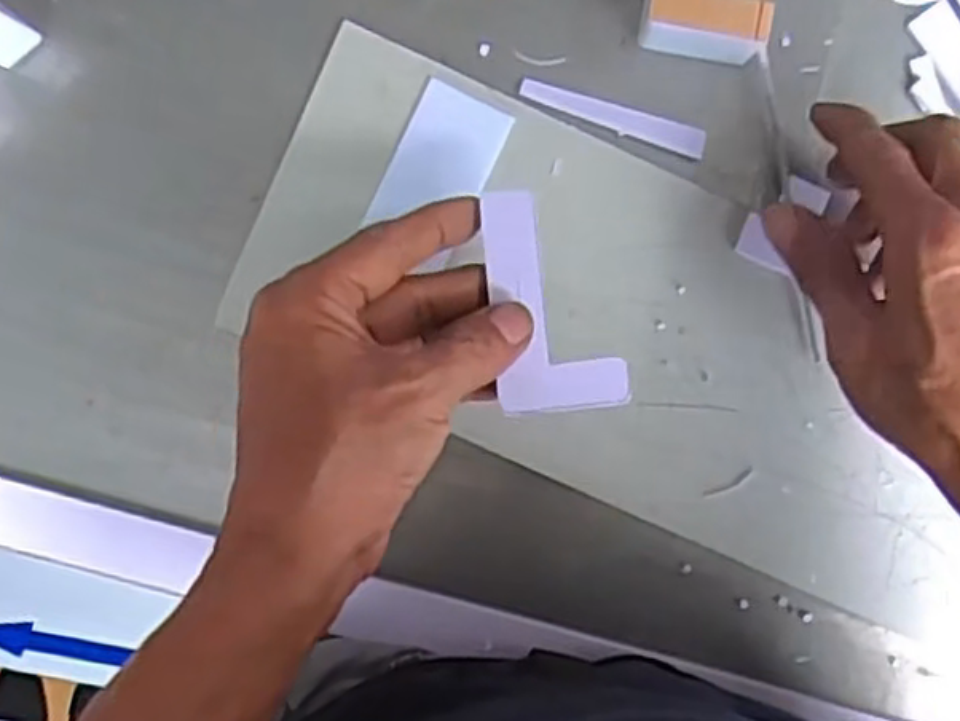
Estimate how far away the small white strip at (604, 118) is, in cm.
43.2
